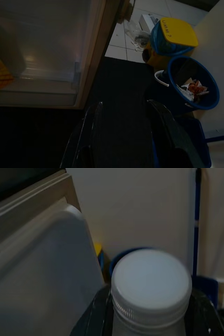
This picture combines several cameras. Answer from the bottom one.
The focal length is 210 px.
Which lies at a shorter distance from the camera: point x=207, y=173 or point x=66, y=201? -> point x=66, y=201
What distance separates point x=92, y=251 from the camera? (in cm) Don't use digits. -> thirty-six centimetres
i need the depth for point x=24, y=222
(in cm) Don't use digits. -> twenty-seven centimetres
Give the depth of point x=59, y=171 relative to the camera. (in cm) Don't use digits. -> thirty-three centimetres
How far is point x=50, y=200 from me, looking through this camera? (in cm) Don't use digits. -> thirty-one centimetres
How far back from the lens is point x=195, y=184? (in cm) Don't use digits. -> eighty-nine centimetres
